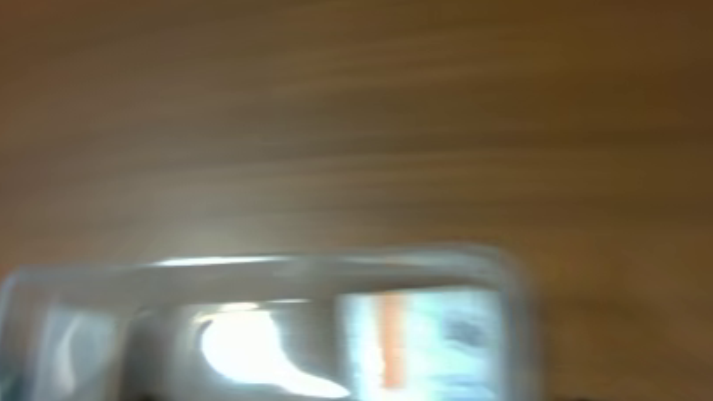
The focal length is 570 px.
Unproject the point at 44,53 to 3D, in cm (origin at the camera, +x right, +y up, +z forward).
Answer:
(-30.4, 14.3, 57.0)

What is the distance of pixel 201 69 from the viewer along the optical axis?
1.603 feet

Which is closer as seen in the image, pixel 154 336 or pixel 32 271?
pixel 154 336

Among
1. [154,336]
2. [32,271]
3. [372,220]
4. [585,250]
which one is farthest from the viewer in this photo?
[32,271]

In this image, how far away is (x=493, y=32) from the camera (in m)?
0.398

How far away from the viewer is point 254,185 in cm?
43.5

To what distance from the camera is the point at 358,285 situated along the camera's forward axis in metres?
0.380

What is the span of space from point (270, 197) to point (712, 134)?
29.3cm

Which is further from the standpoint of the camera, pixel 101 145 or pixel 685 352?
pixel 101 145

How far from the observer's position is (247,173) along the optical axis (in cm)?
44.1

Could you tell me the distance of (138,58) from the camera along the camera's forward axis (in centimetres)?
52.0

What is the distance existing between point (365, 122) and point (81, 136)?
27.1cm

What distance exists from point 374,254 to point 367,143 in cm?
8.1

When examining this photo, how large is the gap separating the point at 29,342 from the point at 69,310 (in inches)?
1.80

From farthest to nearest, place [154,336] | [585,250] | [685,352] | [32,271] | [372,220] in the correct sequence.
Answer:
[32,271] → [154,336] → [372,220] → [585,250] → [685,352]

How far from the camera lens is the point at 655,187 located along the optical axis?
0.329 metres

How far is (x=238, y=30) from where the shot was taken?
0.486m

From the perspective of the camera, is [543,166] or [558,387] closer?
[558,387]

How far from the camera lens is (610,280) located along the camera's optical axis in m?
0.324

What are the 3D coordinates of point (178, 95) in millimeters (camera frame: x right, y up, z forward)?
(-149, 88, 489)

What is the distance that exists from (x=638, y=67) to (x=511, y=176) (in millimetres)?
105

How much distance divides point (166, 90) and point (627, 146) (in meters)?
0.367

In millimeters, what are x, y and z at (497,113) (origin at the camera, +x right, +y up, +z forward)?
(94, 58, 379)
